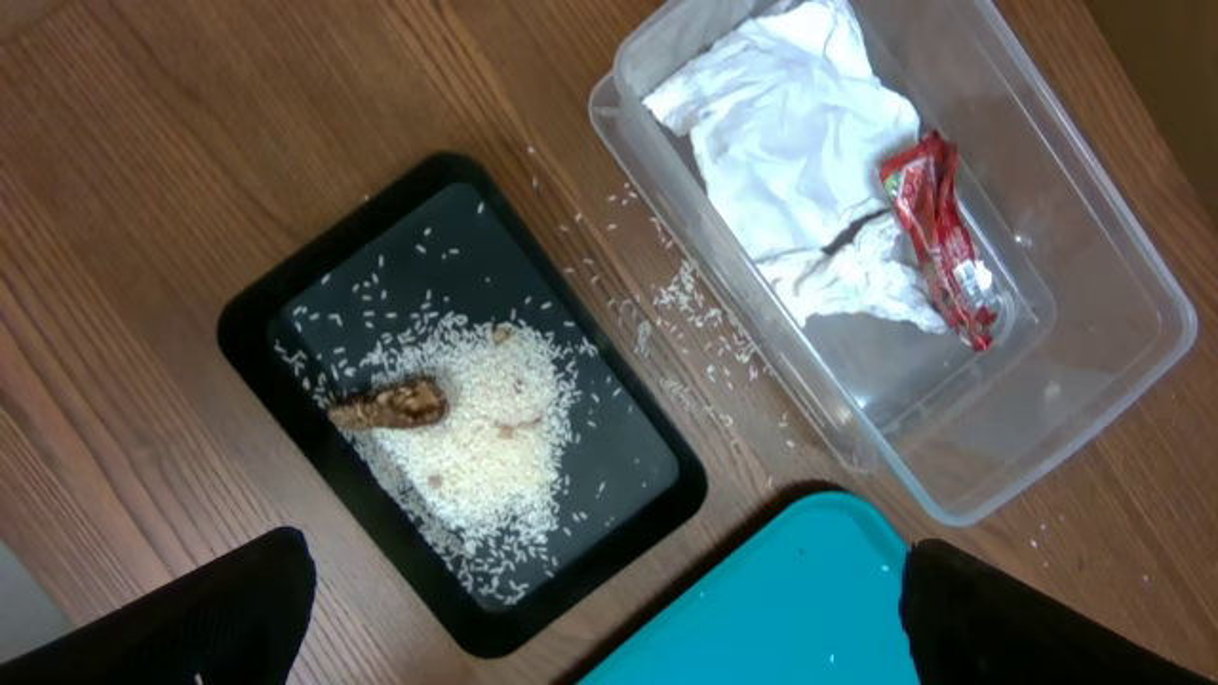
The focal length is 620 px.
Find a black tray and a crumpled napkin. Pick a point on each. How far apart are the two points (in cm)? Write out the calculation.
Black tray: at (381, 248), depth ≈ 39.3 cm
Crumpled napkin: at (790, 141), depth ≈ 37.8 cm
Offset in the image plane ≈ 26.4 cm
Depth offset = 39.3 - 37.8 = 1.5 cm
Total distance = √(offset in the image plane² + depth offset²) = √(26.4² + 1.5²) = 26.4 cm
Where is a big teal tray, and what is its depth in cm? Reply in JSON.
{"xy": [800, 590], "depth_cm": 42.7}
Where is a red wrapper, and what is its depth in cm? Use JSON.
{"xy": [935, 227], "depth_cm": 38.2}
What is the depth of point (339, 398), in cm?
39.5
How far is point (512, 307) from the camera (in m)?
0.402
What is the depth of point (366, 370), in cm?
39.6
